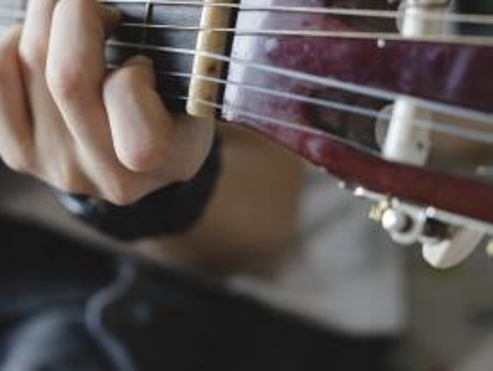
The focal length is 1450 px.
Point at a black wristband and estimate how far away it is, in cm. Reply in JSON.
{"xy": [152, 206], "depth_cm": 75.5}
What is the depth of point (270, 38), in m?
0.641
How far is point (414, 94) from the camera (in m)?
0.601
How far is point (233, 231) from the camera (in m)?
0.870
